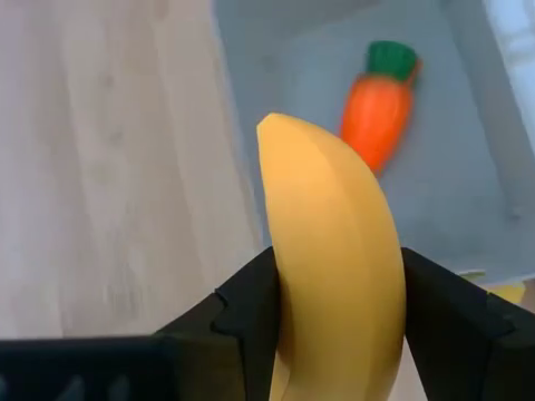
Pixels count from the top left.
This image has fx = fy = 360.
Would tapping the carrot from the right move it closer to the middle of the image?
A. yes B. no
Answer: A
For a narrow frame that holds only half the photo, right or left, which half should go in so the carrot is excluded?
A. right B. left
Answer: B
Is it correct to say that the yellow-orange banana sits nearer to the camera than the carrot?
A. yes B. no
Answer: A
